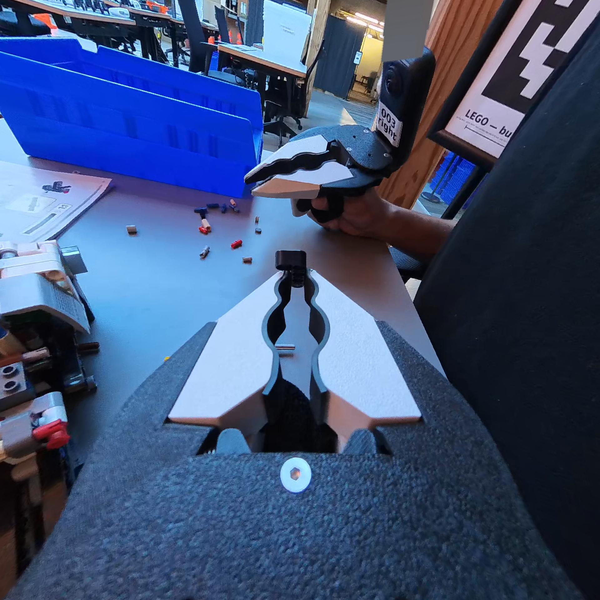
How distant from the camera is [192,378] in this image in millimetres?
74

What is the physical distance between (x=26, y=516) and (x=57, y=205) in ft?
0.918

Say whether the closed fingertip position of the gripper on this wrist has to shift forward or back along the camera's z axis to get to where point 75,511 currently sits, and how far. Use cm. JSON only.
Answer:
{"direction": "back", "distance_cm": 10.5}

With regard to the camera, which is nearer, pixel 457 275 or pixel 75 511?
pixel 75 511

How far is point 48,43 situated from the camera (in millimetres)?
332

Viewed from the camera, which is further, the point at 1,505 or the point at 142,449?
the point at 1,505

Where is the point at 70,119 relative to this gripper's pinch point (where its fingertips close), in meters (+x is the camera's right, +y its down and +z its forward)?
(-0.260, -0.190, 0.133)

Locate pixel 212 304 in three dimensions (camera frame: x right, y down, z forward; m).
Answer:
(-0.078, 0.004, 0.224)

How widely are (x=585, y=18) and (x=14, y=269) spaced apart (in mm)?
692

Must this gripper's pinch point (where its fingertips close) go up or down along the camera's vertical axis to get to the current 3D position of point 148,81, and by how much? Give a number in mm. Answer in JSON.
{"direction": "up", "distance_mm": 343}

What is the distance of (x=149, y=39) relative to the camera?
125.52 inches

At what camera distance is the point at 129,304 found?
204mm

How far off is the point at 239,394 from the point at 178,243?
0.805ft

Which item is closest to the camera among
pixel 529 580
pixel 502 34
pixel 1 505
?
pixel 529 580

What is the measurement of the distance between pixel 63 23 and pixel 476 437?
361.5 cm

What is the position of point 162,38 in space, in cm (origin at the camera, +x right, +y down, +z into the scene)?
(-250.5, -477.3, 460.2)

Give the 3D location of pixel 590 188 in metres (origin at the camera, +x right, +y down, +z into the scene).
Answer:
(0.190, -0.073, 0.165)

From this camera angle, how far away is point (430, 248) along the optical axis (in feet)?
1.233

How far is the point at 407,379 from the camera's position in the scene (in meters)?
0.074

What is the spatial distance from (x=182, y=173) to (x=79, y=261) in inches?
9.10

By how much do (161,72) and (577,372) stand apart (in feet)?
2.041

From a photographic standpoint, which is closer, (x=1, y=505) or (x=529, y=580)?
(x=529, y=580)

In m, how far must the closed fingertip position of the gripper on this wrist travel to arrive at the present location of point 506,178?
0.222

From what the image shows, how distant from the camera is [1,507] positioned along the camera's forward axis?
10.2 centimetres

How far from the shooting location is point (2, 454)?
0.307 feet

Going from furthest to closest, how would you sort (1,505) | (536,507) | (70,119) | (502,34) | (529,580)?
1. (502,34)
2. (70,119)
3. (536,507)
4. (1,505)
5. (529,580)

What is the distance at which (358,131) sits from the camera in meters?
0.281
